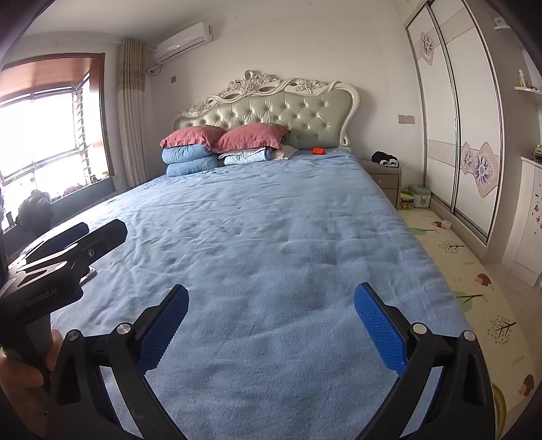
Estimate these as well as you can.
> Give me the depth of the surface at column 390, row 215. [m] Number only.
0.45
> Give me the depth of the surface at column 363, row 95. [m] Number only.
1.62
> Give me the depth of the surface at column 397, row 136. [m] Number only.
1.69
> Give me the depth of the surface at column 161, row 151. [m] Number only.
2.37
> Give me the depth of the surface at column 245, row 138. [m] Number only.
1.62
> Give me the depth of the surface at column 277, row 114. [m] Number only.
1.85
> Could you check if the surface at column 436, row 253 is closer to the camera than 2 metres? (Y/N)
Y
